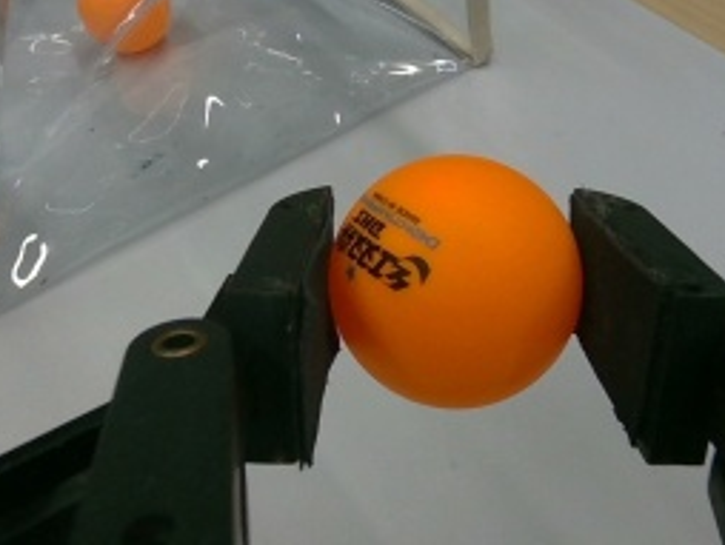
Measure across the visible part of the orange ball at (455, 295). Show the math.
Real size ≈ 3.6 cm
Edge pixels: (455, 155), (455, 406)
Size in the image = 406 - 155 = 251 px
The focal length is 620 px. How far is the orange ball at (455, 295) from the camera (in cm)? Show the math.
Depth = focal length × real size / size in the image = 620 × 3.6 / 251 = 8.9 cm
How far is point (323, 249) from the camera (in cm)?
9.0
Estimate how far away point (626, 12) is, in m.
0.329
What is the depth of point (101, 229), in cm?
23.9
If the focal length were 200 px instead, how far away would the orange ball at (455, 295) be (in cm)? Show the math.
Depth = focal length × real size / size in the image = 200 × 3.6 / 251 = 2.9 cm
